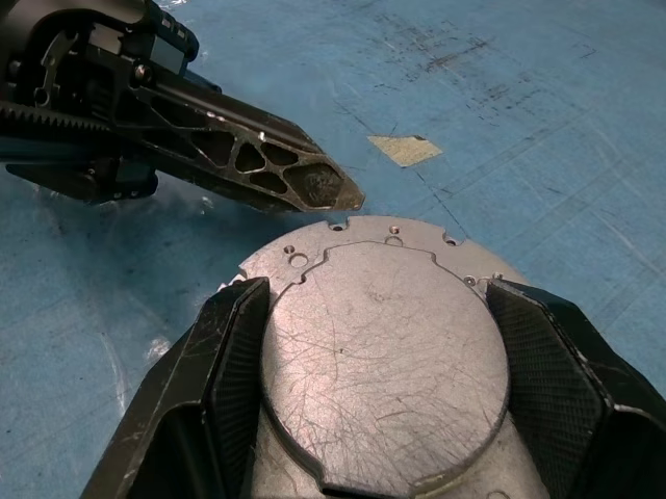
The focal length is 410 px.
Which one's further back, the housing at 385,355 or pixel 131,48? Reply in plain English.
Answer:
That would be pixel 131,48.
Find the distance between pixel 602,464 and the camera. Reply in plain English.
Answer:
That's 6.2 centimeters.
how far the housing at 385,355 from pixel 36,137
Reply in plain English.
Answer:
Approximately 10.1 centimeters.
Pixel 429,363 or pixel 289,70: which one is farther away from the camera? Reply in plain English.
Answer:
I'd go with pixel 289,70.
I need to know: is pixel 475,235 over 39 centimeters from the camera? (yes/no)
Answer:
No
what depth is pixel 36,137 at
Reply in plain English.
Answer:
Approximately 10.3 centimeters.
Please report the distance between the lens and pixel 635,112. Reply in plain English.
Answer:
Maybe 22.1 centimeters.
